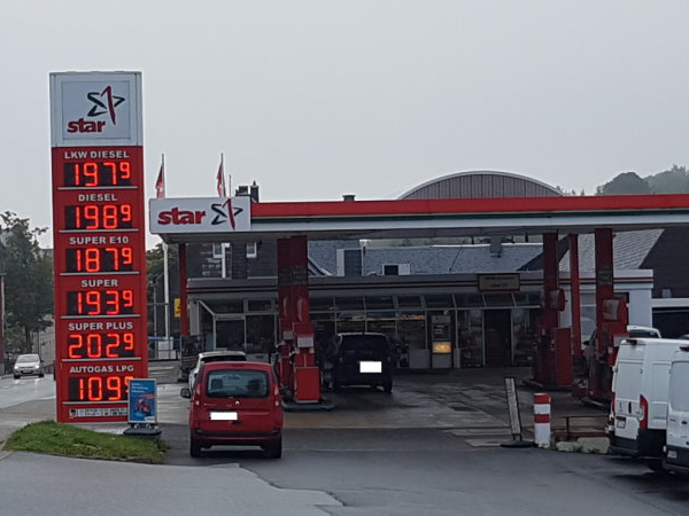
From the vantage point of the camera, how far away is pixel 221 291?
4853 cm

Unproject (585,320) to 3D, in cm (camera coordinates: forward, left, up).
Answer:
(5087, -961, -250)

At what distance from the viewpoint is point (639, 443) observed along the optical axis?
18.7 m

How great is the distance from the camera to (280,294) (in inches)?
1379

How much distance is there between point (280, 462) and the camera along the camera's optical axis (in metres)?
20.6

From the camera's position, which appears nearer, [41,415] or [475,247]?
[41,415]

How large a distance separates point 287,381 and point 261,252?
39287mm

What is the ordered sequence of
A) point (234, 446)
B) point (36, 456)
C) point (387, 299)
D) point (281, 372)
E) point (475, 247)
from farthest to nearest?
point (475, 247), point (387, 299), point (281, 372), point (234, 446), point (36, 456)

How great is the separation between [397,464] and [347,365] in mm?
16625

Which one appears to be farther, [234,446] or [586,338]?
[586,338]

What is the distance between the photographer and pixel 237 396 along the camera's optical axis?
20.7 m

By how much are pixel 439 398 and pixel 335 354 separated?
3.52 meters

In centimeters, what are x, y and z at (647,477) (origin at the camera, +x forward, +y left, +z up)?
(1909, -453, -329)

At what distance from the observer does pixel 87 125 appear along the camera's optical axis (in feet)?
76.3

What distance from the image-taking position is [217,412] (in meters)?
20.6

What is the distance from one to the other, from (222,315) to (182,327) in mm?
7311

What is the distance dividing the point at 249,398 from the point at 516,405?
590cm

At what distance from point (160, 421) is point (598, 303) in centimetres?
1171

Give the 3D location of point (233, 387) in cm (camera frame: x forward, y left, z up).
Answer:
(2077, 181, -211)

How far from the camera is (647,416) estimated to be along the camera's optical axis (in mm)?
18669

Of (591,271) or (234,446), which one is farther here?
(591,271)

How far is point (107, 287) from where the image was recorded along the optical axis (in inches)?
914

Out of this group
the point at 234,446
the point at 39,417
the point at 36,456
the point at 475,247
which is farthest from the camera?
the point at 475,247
